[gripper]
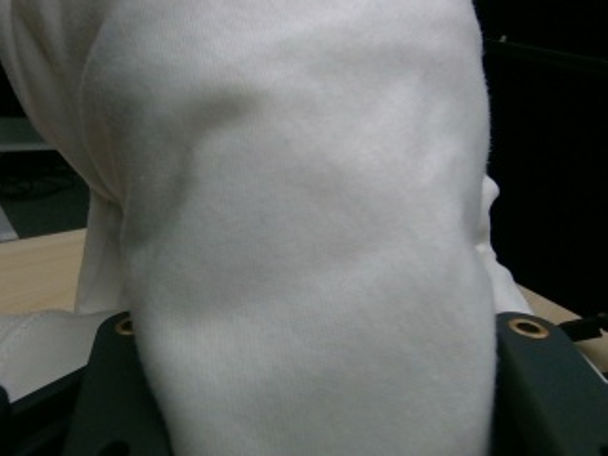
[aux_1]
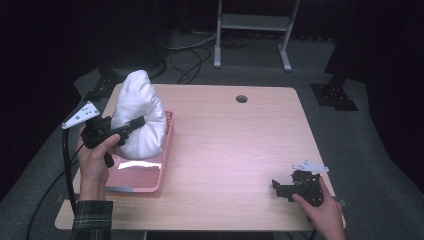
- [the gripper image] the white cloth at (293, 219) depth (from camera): 5.9 cm
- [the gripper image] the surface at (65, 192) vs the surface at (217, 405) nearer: the surface at (217, 405)
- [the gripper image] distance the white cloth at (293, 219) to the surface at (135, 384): 3.8 cm
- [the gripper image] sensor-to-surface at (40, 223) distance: 166.0 cm
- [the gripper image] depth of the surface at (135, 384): 6.5 cm
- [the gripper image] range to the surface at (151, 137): 6.4 cm
